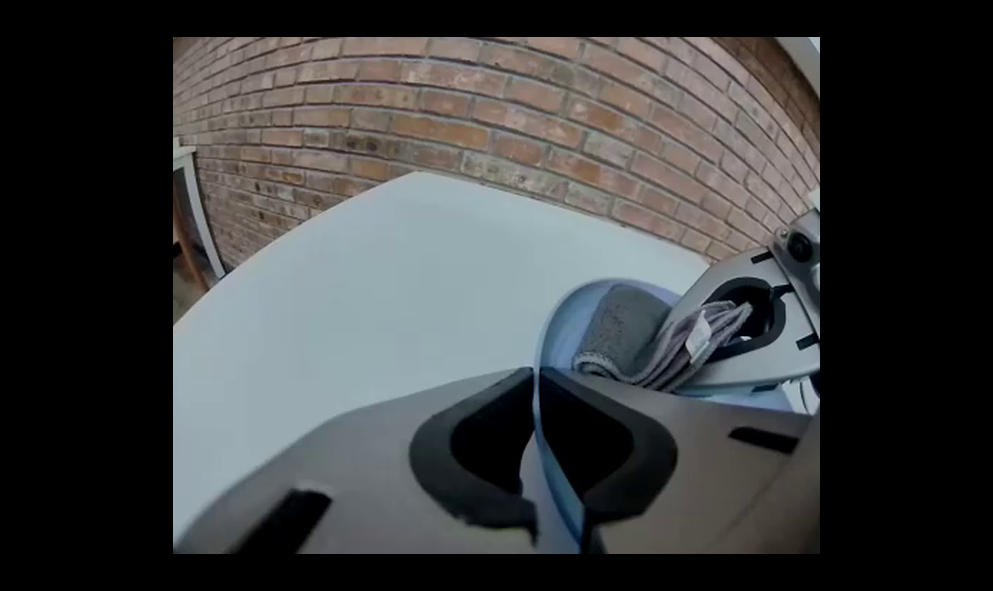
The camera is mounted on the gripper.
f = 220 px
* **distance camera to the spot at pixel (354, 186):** 19.5 inches
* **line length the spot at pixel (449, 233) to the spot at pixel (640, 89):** 19.2 inches
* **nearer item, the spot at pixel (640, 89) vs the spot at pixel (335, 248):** The spot at pixel (335, 248)
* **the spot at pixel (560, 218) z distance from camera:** 15.7 inches
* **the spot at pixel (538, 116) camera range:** 13.5 inches
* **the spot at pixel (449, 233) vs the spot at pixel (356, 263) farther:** The spot at pixel (449, 233)
